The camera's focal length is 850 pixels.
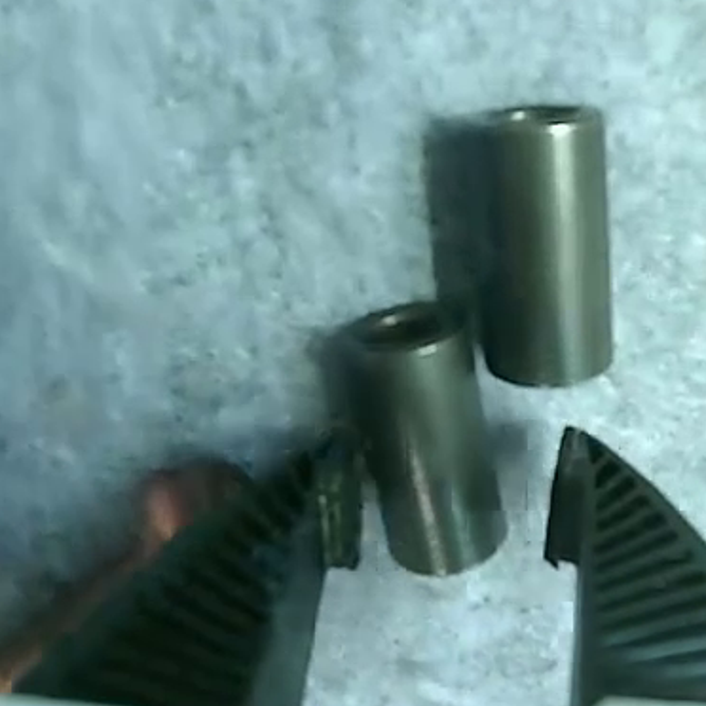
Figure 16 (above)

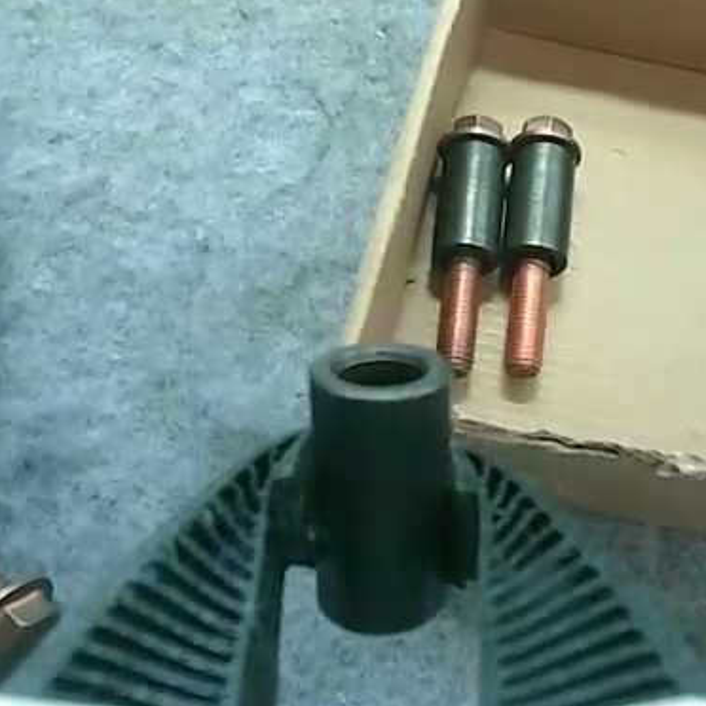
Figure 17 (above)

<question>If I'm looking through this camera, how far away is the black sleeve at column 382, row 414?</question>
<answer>approximately 10 cm</answer>
